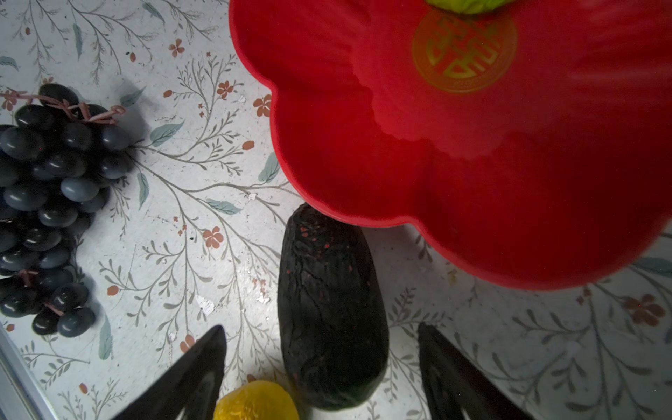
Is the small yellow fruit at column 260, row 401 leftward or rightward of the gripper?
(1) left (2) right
1
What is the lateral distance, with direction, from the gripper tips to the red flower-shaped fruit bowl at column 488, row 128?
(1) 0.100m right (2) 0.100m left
1
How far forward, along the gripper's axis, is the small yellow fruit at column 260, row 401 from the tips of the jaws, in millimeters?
7mm.
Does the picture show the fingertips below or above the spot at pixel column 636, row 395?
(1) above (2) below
1
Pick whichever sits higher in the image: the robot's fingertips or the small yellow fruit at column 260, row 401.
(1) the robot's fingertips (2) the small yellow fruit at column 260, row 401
1
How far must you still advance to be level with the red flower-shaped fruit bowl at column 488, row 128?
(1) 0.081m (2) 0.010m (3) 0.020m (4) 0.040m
1
